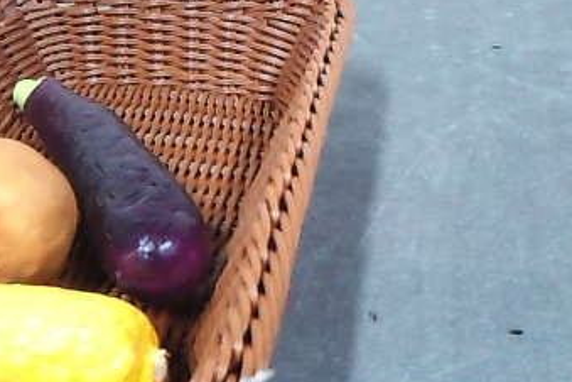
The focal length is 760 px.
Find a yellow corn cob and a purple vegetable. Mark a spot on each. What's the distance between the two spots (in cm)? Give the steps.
Yellow corn cob: at (54, 343), depth ≈ 21.3 cm
Purple vegetable: at (144, 222), depth ≈ 25.3 cm
Offset in the image plane ≈ 4.1 cm
Depth offset = 25.3 − 21.3 = 4.0 cm
Straight-line distance = √(offset in the image plane² + depth offset²) = √(4.1² + 4.0²) = 5.7 cm
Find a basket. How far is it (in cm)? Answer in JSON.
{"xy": [220, 65], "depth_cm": 39.9}
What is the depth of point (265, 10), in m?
0.383
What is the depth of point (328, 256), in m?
0.321
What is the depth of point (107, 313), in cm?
22.2
